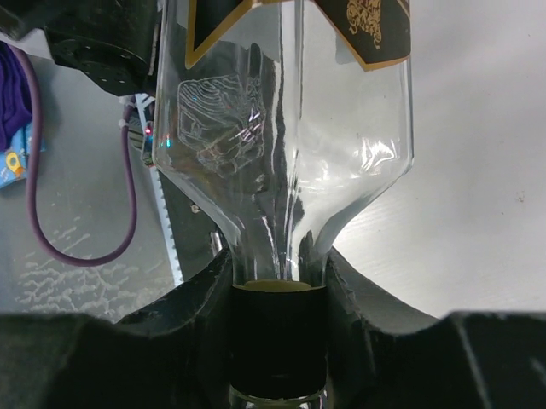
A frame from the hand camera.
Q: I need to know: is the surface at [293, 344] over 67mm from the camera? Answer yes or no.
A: Yes
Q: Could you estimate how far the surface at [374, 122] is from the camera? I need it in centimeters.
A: 10.8cm
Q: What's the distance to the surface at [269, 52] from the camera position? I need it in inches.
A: 3.9in
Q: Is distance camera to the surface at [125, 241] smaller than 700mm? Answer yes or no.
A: Yes
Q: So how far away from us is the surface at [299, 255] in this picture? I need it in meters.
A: 0.106m
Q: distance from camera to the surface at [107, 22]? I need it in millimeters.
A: 248mm
